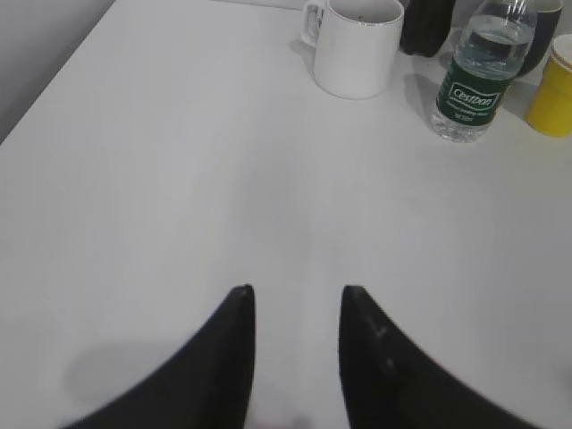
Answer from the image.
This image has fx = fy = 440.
the yellow paper cup left/right from fingers ... 10.4 inches to the right
the yellow paper cup depth along approach from the jaw tips ... 14.0 inches
